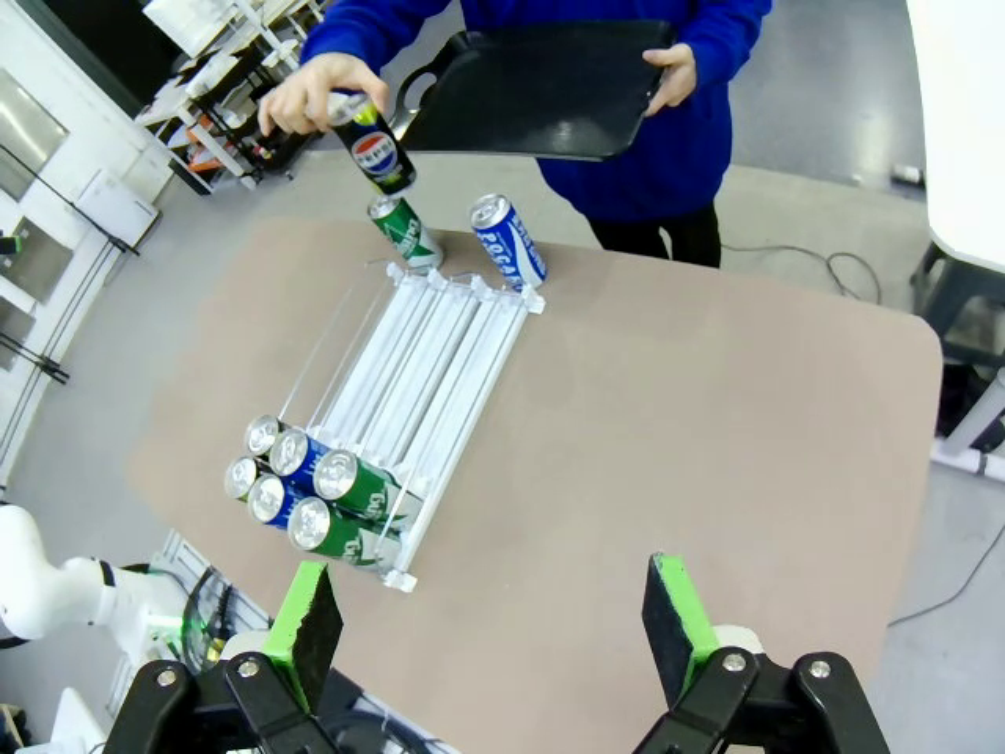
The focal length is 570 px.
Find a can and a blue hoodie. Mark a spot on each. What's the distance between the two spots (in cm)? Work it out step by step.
Can: at (497, 223), depth ≈ 61.5 cm
Blue hoodie: at (671, 172), depth ≈ 86.0 cm
Difference in the image plane ≈ 32.8 cm
Depth difference = 86.0 - 61.5 = 24.5 cm
Total distance = √(difference in the image plane² + depth difference²) = √(32.8² + 24.5²) = 40.9 cm
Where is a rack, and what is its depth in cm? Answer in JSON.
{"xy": [393, 388], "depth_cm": 72.5}
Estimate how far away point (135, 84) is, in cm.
302.5
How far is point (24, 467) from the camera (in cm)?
283.1
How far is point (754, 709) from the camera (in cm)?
8.8
